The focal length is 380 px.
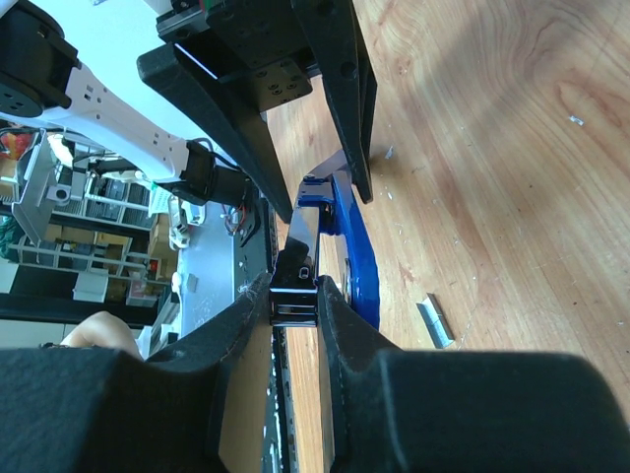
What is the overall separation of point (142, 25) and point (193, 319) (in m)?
0.60

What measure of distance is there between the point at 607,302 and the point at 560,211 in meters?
0.05

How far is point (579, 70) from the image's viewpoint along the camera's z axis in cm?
21.2

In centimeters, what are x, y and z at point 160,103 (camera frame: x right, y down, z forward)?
(-33.8, -29.0, 84.9)

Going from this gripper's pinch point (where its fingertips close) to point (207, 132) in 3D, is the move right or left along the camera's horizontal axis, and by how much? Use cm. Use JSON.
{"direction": "left", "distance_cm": 5.0}

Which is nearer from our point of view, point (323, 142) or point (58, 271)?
point (323, 142)

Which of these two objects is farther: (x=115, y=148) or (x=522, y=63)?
(x=115, y=148)

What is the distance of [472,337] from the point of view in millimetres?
238

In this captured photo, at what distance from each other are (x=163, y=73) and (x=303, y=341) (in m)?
0.14

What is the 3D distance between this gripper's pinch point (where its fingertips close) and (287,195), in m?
0.10

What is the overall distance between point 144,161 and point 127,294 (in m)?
5.18

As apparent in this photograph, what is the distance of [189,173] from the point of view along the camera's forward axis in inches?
22.58

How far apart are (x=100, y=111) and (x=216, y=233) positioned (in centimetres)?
41.5

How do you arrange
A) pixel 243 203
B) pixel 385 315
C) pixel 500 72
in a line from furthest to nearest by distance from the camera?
pixel 243 203, pixel 385 315, pixel 500 72

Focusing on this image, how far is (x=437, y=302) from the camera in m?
0.27

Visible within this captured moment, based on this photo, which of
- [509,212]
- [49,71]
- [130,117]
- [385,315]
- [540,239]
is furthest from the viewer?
[130,117]

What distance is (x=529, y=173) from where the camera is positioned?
0.743 feet

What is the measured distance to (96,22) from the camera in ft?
2.27

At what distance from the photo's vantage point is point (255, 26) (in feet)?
0.56

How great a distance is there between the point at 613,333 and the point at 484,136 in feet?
0.47

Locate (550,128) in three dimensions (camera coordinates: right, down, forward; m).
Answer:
(0.138, -0.061, 0.220)

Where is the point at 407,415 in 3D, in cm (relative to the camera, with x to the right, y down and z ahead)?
(0.8, 1.5, 3.0)

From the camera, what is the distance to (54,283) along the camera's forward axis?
16.022 feet

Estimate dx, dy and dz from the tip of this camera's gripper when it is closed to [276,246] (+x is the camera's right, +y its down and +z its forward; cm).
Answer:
(-4.5, -0.1, 39.9)

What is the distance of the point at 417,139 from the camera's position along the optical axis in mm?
319

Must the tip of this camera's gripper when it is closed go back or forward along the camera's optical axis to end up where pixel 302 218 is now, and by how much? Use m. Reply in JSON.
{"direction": "forward", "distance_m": 0.041}
